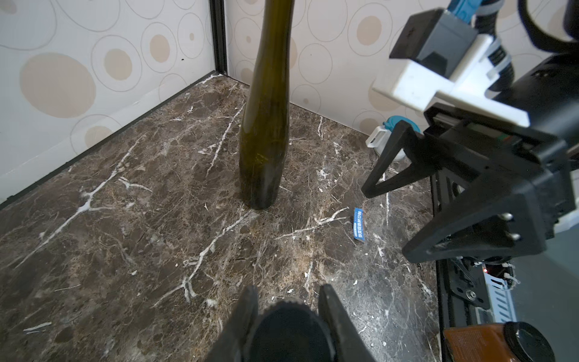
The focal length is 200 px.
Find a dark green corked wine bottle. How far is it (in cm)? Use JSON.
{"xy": [264, 132], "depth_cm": 26.7}
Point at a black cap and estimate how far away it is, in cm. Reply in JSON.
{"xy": [517, 332], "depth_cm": 23.6}
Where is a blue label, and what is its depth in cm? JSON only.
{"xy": [359, 225], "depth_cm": 40.7}
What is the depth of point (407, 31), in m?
0.124
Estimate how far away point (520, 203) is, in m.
0.111
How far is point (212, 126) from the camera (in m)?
0.509
